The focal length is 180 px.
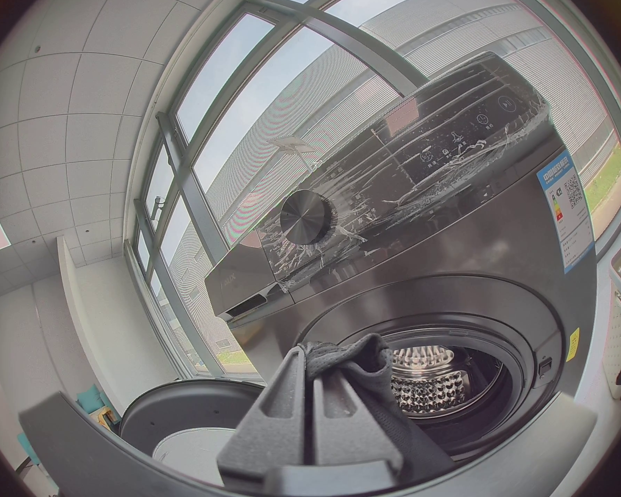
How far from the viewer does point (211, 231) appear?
4.033ft

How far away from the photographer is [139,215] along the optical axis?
2.00m

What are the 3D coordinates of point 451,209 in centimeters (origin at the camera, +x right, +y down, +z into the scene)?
(12.4, -3.5, 13.4)

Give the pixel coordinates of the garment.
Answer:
(362, 355)

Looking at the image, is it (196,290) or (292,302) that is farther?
(196,290)

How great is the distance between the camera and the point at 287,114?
863mm

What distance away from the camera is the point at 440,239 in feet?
0.47

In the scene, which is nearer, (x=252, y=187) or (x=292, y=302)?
(x=292, y=302)

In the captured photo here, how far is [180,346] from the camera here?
2.39 metres

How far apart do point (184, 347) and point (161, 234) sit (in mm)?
1858

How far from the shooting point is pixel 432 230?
0.15 meters

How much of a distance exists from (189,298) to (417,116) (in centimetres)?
244.1

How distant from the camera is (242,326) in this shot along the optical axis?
31.2cm

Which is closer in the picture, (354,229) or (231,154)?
(354,229)

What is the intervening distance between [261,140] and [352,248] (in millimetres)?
1089

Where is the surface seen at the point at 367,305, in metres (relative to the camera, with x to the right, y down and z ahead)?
(0.066, 0.065, 0.197)

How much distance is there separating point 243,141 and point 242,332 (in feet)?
3.85

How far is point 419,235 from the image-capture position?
152mm
